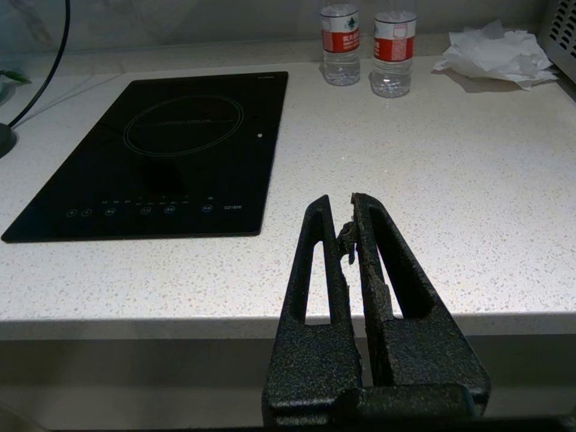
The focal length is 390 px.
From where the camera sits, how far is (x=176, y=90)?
73.7 cm

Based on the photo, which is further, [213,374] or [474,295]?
[213,374]

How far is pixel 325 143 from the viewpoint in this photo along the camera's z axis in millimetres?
567

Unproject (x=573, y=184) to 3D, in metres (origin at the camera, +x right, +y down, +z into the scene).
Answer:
(0.349, -0.039, 0.447)

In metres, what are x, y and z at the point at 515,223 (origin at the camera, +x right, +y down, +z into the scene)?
(0.254, 0.008, 0.414)

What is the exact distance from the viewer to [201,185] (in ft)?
1.695

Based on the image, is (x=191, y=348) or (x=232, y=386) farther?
(x=232, y=386)

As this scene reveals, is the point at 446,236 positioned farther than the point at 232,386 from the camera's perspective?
No

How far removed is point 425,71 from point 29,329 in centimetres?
70.7

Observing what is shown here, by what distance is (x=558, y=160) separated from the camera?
1.582 feet

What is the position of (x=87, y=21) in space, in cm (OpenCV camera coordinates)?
(-39.3, -38.4, 79.9)

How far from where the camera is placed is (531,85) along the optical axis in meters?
0.625

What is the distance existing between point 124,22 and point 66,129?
0.881 feet

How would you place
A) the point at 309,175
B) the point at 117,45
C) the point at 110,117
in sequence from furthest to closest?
the point at 117,45, the point at 110,117, the point at 309,175

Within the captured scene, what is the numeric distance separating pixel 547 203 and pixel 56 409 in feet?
2.345

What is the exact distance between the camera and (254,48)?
0.792 metres

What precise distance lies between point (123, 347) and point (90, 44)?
2.216 ft

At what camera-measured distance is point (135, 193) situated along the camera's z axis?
52.0cm

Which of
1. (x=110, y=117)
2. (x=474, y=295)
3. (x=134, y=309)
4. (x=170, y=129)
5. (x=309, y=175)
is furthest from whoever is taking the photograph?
(x=110, y=117)

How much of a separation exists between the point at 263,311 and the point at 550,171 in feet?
1.306

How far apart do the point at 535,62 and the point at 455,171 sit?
0.320 m

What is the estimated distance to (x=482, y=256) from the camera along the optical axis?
38.7 cm

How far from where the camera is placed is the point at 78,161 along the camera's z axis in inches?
23.35
